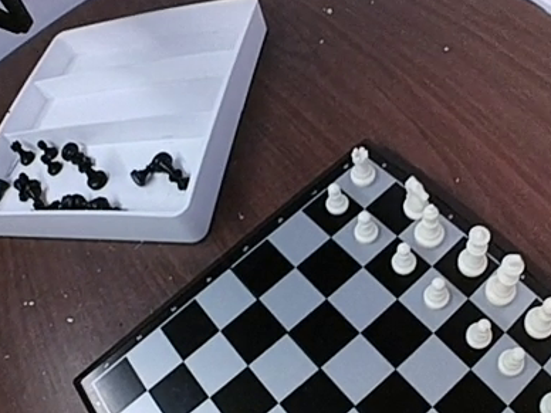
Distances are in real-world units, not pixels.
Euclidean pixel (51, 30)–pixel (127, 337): 54.3 centimeters
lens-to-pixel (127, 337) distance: 31.7 centimeters
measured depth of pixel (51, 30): 64.7 centimeters
